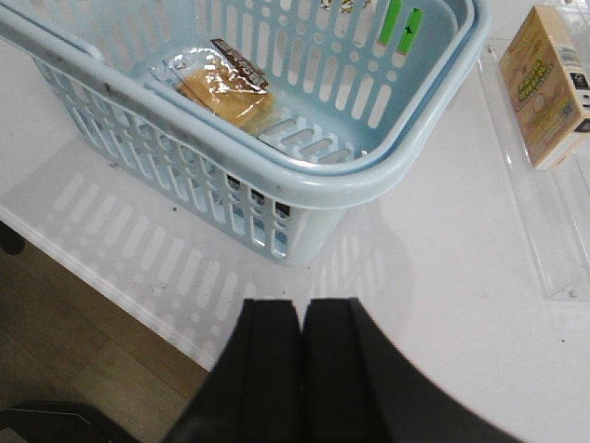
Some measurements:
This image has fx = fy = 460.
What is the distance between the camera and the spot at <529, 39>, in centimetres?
49.2 cm
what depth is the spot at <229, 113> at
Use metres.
0.412 m
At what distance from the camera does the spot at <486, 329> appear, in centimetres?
39.6 cm
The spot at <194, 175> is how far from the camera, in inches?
13.1 in
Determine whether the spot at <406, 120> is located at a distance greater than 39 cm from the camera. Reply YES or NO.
NO
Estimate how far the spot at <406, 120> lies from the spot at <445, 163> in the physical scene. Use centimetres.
24.7 cm
